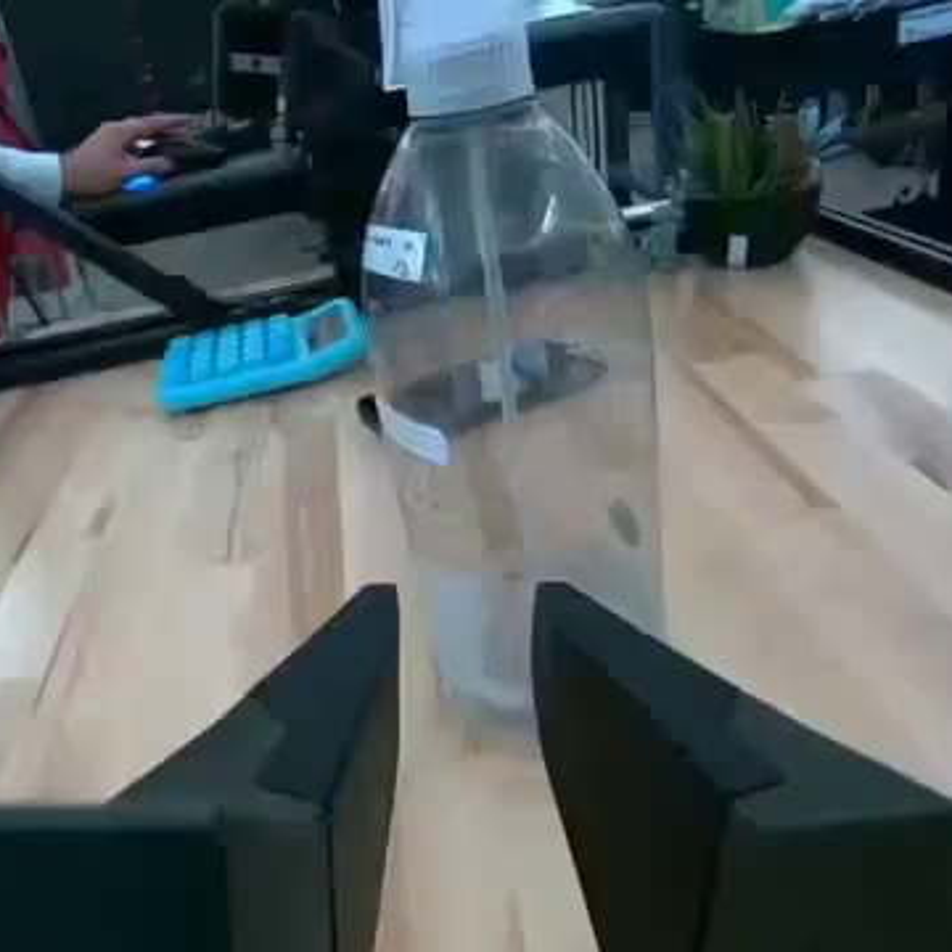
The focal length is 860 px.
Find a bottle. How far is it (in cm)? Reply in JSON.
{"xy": [506, 273], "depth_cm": 21.8}
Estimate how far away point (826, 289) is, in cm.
61.5
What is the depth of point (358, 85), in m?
0.49
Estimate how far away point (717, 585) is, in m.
0.35
